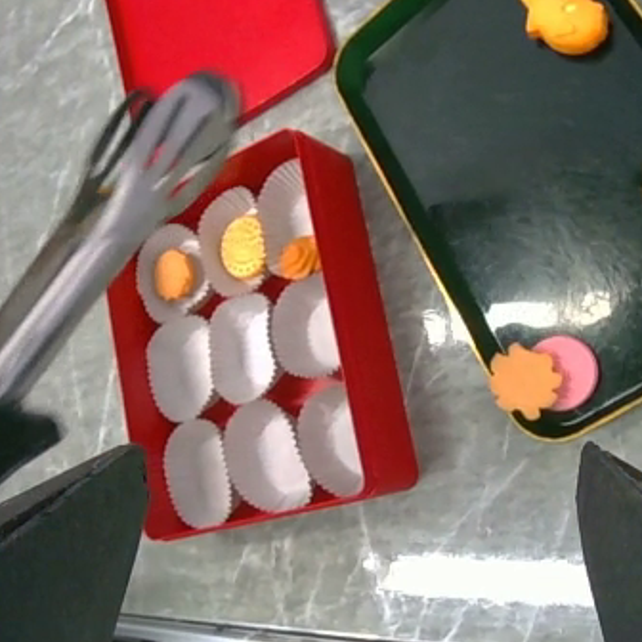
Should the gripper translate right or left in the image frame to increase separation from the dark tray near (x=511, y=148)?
left
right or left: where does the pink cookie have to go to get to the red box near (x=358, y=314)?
left
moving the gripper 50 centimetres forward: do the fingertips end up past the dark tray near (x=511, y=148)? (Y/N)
Y
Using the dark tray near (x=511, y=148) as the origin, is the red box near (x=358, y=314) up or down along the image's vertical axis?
down
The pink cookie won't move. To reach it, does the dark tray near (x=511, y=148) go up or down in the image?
down
